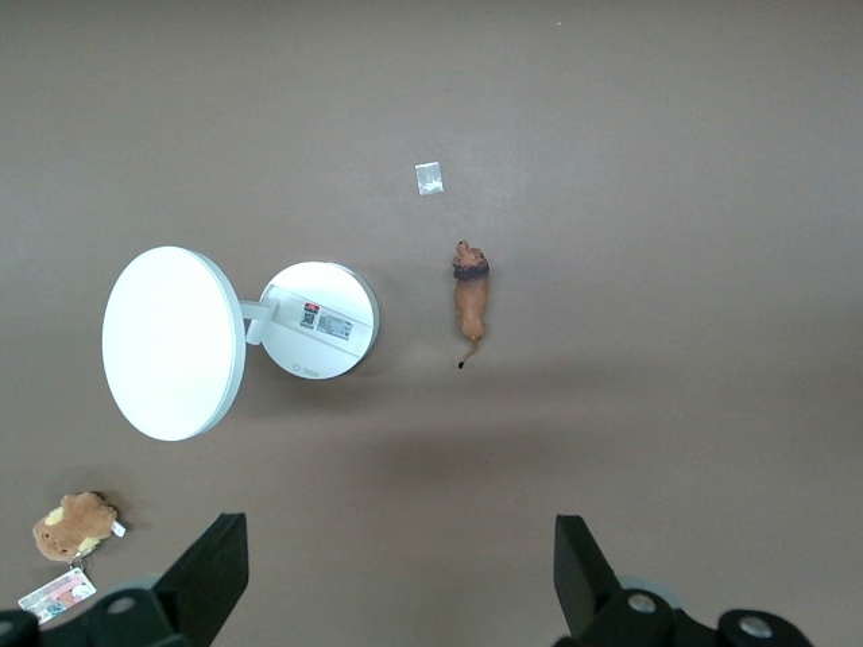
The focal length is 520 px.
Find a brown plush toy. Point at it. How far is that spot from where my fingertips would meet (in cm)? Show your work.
Where the fingertips would meet: pixel (402, 526), depth: about 16.4 cm
Brown plush toy: pixel (70, 531), depth: about 55.9 cm
Forward = object depth - fingertip depth = 55.9 - 16.4 = 39.5 cm
Right of the fingertips: about -38.3 cm
Down from the fingertips: about 15.6 cm
Straight-line distance = sqrt(forward^2 + right^2 + down^2) = sqrt(39.5^2 + (-38.3)^2 + 15.6^2) = 57.2 cm
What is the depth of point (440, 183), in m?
0.527
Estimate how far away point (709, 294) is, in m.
0.527
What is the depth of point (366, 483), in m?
0.568
